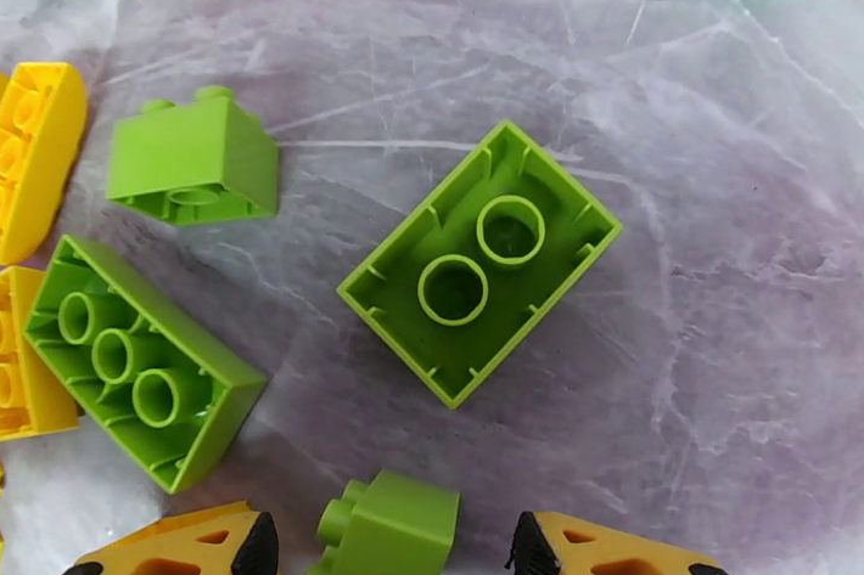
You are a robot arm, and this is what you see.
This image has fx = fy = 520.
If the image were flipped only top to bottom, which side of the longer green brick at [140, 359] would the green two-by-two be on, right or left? right
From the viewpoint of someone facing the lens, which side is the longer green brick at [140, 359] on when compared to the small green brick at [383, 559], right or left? right
